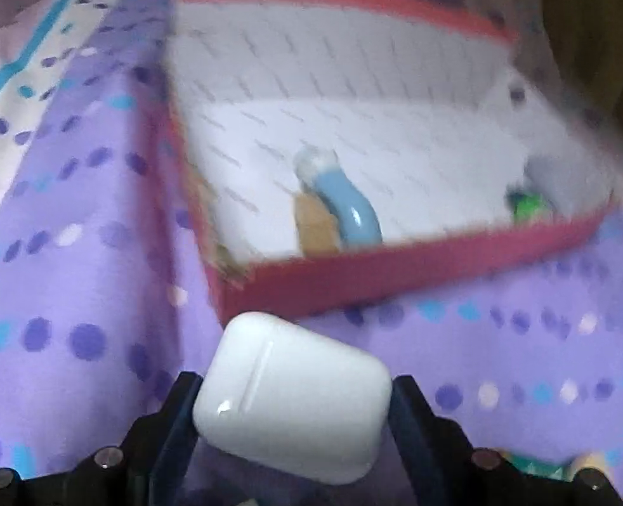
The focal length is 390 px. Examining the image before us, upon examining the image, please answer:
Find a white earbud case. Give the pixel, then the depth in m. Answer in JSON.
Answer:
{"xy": [294, 397], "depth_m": 0.103}

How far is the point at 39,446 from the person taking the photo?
8.4 centimetres

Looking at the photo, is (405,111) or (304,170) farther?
(405,111)

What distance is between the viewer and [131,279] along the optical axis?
0.434 feet

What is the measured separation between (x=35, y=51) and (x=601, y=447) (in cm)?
46.8

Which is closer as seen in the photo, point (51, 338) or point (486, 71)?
point (51, 338)

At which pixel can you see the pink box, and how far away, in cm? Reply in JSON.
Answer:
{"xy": [373, 267], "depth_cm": 14.8}

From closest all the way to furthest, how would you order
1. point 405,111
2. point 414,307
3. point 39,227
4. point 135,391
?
1. point 135,391
2. point 39,227
3. point 414,307
4. point 405,111

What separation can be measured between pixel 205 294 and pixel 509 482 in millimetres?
135

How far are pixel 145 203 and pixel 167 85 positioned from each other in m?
0.10

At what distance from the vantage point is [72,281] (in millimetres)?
121

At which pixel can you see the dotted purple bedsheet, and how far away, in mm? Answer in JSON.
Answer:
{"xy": [56, 229], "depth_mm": 140}

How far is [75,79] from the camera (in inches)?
8.19

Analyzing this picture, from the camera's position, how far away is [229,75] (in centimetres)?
23.0

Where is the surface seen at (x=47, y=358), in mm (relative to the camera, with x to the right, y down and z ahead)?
(-84, 32, 100)

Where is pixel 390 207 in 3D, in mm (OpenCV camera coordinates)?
(44, -26, 215)

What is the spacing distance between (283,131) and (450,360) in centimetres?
16.5

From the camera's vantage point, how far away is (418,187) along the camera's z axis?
0.764 feet

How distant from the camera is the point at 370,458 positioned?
100 mm

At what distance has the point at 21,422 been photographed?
0.279ft
